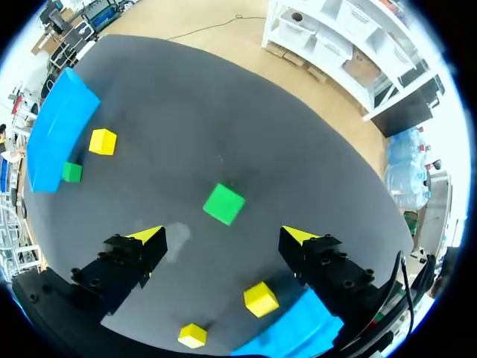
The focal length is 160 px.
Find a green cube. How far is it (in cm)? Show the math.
Pixel: (224, 204)
Opposite edges: (210, 196), (238, 213)
Size in the image = sqrt((238 - 210)^2 + (213 - 196)^2) = 33 px
True size: about 3.0 cm
Depth = focal length * true size / size in the image = 160 * 3.0 / 33 = 14.5 cm
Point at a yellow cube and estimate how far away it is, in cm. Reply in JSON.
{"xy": [261, 300], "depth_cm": 12.9}
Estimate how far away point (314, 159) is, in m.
0.17
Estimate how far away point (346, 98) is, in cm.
94.5
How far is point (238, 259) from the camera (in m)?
0.16
